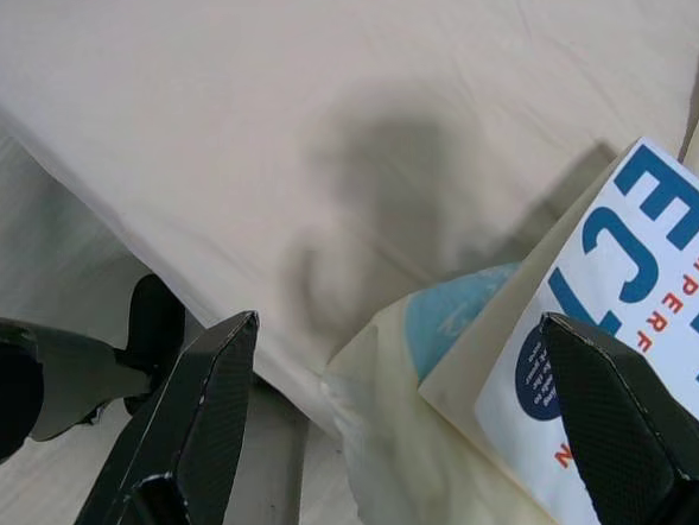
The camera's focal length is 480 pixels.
**Question:** How far back from the lens is pixel 261,238, in cm? Just the number.
**Answer:** 23.6

**Question:** Checking: how far is pixel 36,510 from my camera right now, in cm? Just the number.
**Answer:** 68.4

**Question:** Depth to pixel 621,165, please. Answer in cm. Just the number.
**Answer:** 19.0

**Question:** Find the distance between pixel 627,127 and the camera. Answer in cm. Just the number.
**Answer:** 24.9

**Question:** Along the viewing direction, how far away is pixel 309,334, in cm? Just the number.
**Answer:** 23.1

**Question:** camera to pixel 612,293 distance pls
Answer in cm. Just the number.
**Answer:** 17.7

**Question:** How far does pixel 357,198 lie from the point of view of this shot, in cm? Just the number.
**Answer:** 24.0

